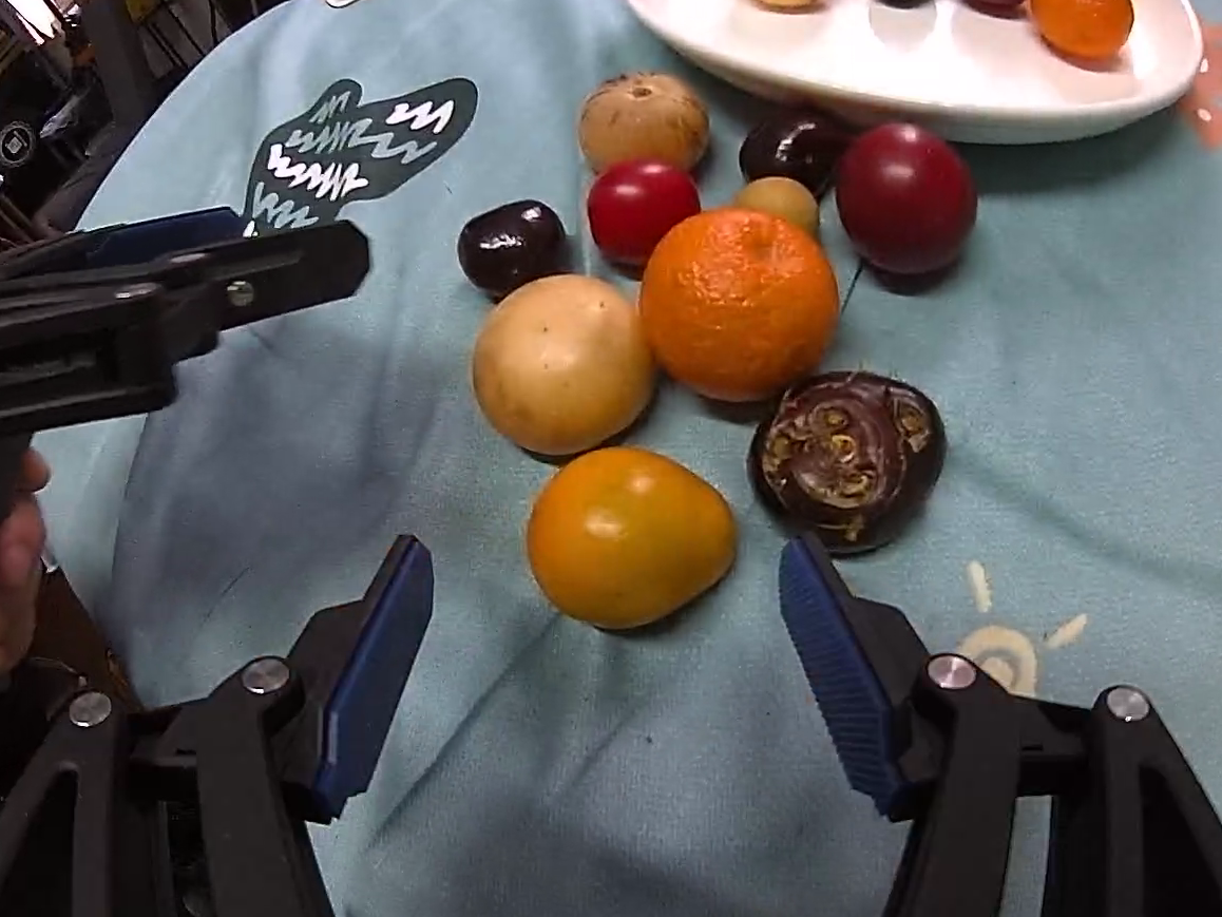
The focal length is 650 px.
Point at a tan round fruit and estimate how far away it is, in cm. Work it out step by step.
Location: (562, 364)
Edge pixels: (474, 392), (644, 338)
Size in pixels = √((644 − 474)² + (392 − 338)²) = 178 px
Actual size ≈ 4.4 cm
Depth = focal length × actual size / size in pixels = 650 × 4.4 / 178 = 16.1 cm
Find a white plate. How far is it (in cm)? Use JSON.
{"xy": [978, 78], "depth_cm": 19.3}
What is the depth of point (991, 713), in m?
0.062
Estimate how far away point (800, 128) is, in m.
0.178
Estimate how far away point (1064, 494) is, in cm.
12.6
